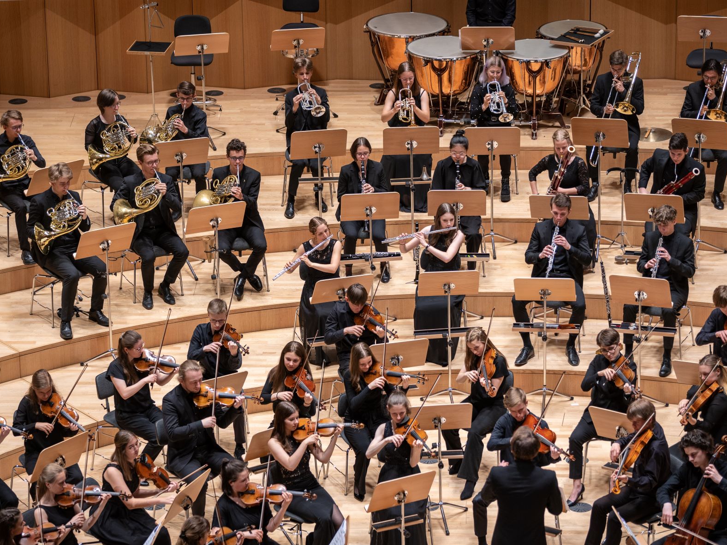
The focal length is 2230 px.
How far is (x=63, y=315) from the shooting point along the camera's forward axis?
624 inches

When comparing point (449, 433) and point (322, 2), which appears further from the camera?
point (322, 2)

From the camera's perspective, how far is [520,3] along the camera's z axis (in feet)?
76.4

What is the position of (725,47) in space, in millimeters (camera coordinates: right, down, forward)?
(3661, -2280, 22533)

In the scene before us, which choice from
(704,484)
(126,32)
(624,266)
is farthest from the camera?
(126,32)

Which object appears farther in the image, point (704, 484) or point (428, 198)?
point (428, 198)

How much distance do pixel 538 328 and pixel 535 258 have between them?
1.08 meters

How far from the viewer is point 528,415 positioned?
12825 millimetres

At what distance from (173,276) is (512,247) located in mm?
3126

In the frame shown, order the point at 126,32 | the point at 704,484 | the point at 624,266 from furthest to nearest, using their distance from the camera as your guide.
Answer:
the point at 126,32 > the point at 624,266 > the point at 704,484

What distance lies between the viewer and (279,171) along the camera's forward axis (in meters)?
20.4

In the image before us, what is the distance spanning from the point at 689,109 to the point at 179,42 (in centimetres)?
447

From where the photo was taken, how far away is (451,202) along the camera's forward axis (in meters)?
16.5

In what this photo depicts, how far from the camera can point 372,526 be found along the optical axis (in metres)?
12.3

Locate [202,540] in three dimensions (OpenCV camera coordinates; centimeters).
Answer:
(-80, 133, 1107)

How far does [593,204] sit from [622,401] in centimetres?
547

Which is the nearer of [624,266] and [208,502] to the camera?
[208,502]

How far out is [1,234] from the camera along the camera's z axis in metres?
18.2

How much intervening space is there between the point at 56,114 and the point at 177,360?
6.73m

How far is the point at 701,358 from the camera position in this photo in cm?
1366

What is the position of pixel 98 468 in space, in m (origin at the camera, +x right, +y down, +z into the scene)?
(-1.71, 1.27, 14.43)

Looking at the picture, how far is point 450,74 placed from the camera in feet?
66.0

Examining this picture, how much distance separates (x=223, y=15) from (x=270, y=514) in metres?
12.0
